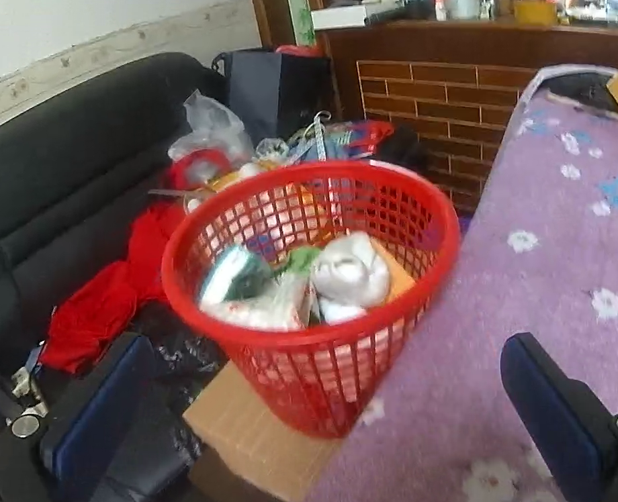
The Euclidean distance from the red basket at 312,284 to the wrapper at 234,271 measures 7.0 cm.
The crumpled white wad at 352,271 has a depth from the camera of 29.6 cm.
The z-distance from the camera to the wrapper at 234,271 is 28.1 cm.
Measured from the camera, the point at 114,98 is 98.7 cm away.
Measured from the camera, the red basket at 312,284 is 32.4 cm away.
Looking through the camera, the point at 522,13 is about 73.9 cm away.
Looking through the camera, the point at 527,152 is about 38.4 cm away.
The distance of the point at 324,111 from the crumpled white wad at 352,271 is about 106.1 cm.
